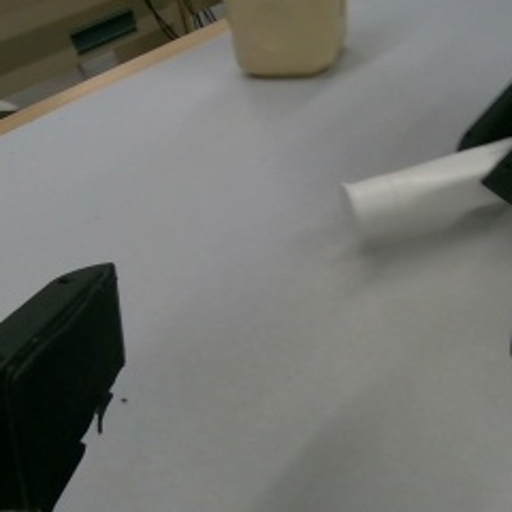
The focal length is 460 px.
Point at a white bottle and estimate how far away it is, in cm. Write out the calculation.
Pixel: (286, 30)
Opposite edges: (233, 38), (342, 38)
Span in pixels = 342 - 233 = 109 px
Actual span: about 8.3 cm
Distance = focal length * actual span / span in pixels = 460 * 8.3 / 109 = 35.0 cm
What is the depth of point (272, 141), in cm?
30.2
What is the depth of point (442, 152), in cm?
26.5
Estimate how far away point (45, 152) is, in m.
0.343
